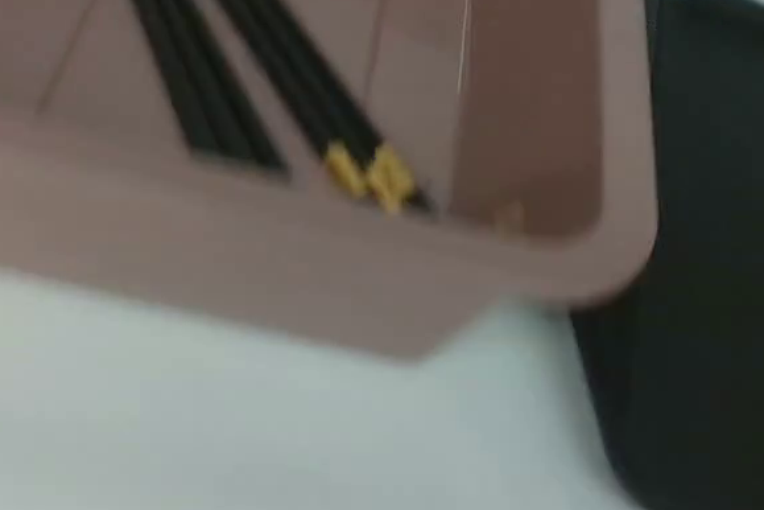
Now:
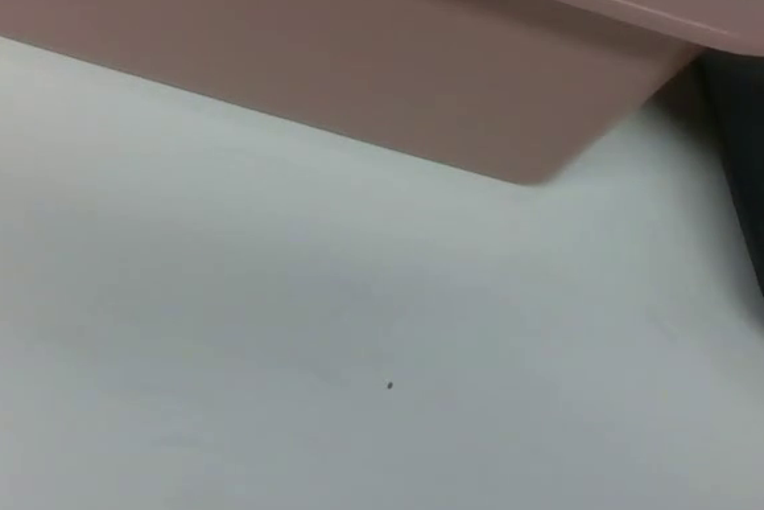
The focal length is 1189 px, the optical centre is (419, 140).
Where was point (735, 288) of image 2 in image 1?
[590, 454]
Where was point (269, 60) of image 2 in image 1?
[171, 281]
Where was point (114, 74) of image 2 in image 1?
[38, 288]
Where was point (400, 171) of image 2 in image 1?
[292, 362]
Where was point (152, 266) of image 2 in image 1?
[67, 473]
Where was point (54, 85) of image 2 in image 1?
out of view
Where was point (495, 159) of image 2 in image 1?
[375, 350]
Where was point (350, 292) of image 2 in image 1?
[242, 485]
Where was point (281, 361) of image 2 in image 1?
out of view
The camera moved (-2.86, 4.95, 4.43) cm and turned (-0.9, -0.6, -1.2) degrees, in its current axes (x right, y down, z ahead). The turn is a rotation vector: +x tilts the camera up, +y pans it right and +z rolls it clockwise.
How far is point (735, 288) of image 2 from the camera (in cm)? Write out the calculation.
Same point in image 1: (590, 454)
Lens distortion: small
Corrected for the turn = (590, 454) rotated by (0.9, 0.6, 1.2) degrees = (596, 438)
Disparity in y = 438 - 288 = 150 px
Pixels from centre = 438 - 140 = 298 px
Depth = (focal length * move down - pixels from centre * move ahead) / disparity = (1189 * 4.95 - 298 * 4.43) / 150 = (5885.55 - 1320.14) / 150 = 4565.41 / 150 = 30.4 cm
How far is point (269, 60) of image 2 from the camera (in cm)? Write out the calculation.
Same point in image 1: (171, 281)
Lens distortion: small
Corrected for the turn = (171, 281) rotated by (0.9, 0.6, 1.2) degrees = (182, 257)
Disparity in y = 257 - 60 = 197 px
Pixels from centre = 257 - 140 = 117 px
Depth = (focal length * move down - pixels from centre * move ahead) / disparity = (1189 * 4.95 - 117 * 4.43) / 197 = (5885.55 - 518.31) / 197 = 5367.24 / 197 = 27.2 cm
